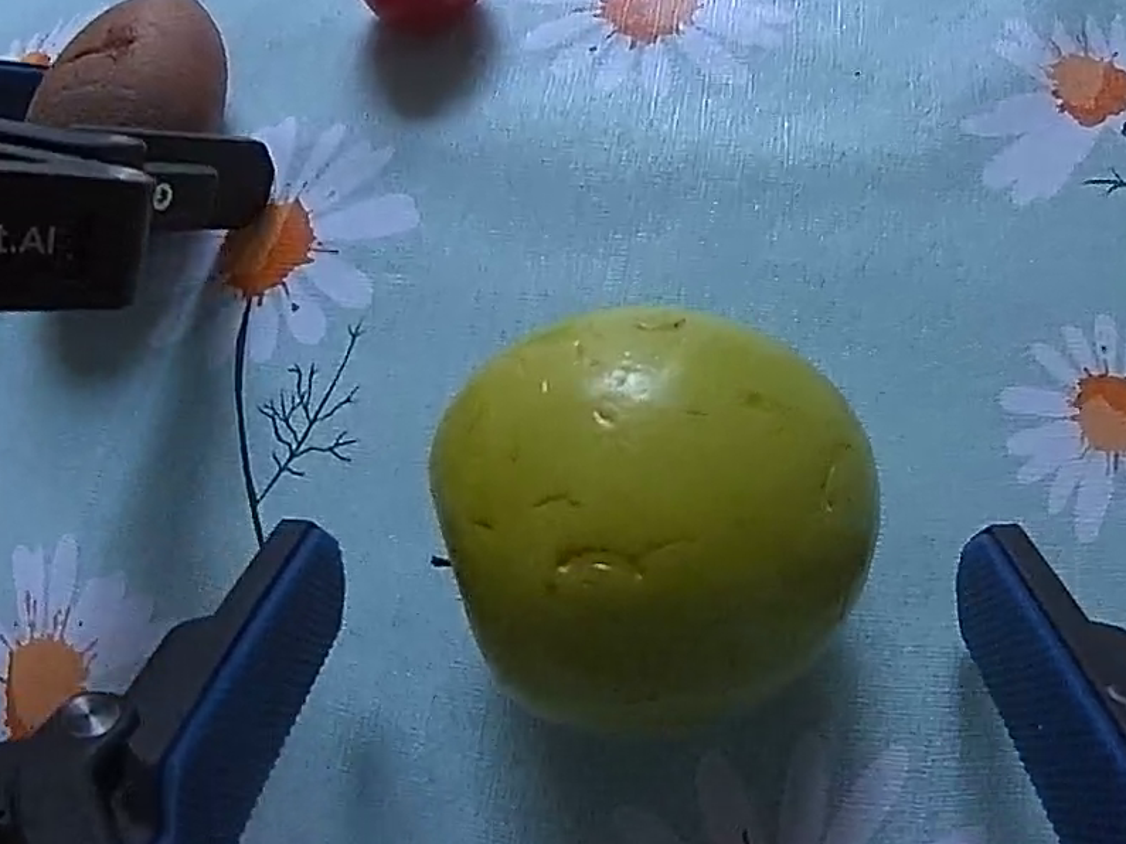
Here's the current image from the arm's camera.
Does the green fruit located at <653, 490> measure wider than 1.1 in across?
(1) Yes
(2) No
(1)

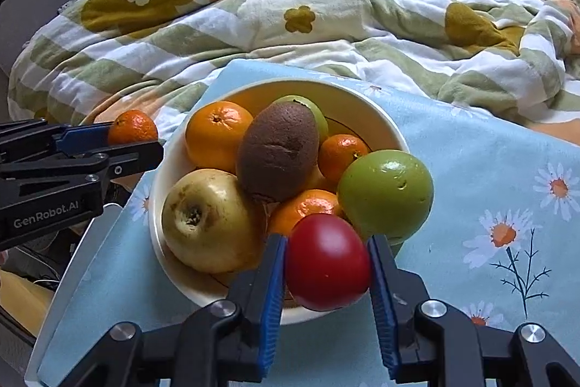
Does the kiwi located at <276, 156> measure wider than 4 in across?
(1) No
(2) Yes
(1)

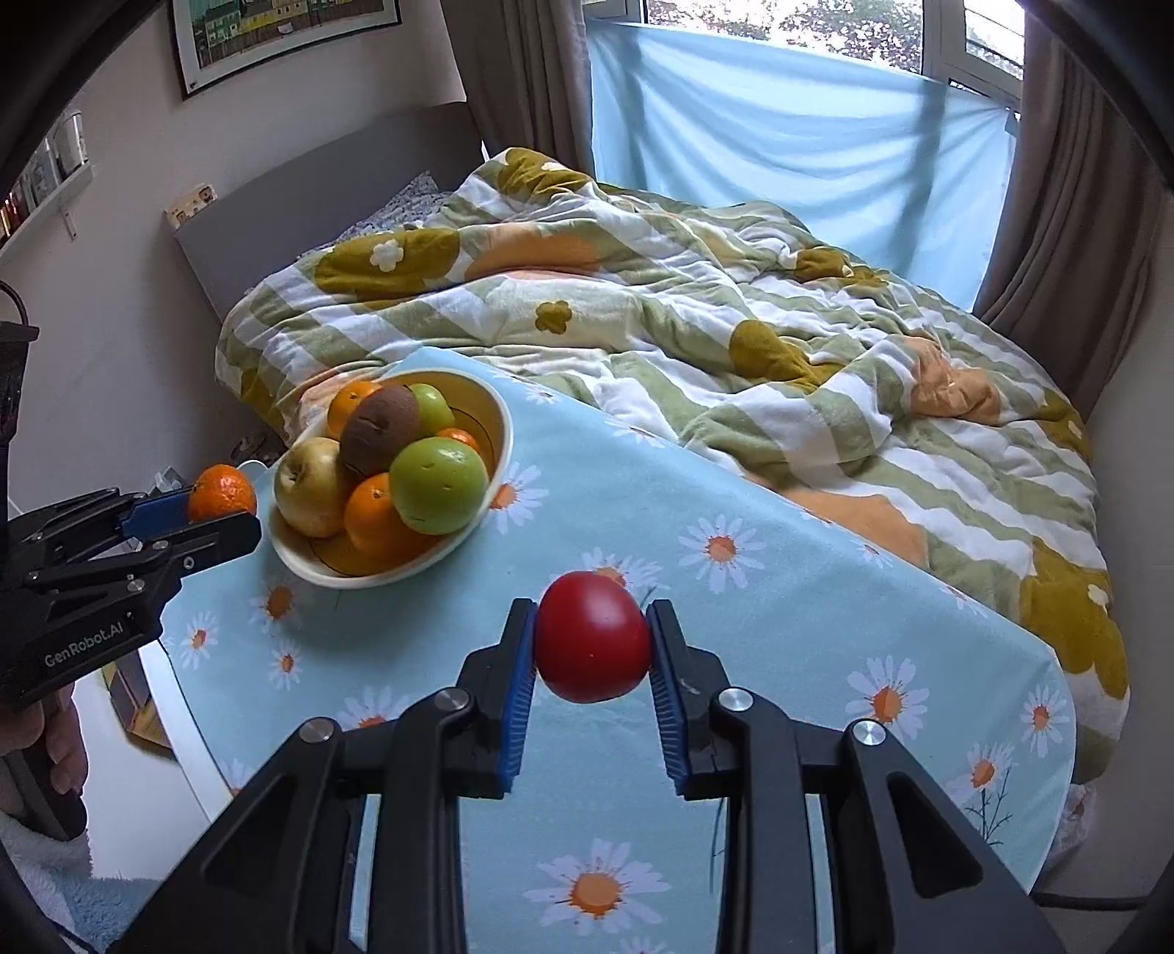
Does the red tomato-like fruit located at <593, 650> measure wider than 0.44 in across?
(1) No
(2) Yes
(2)

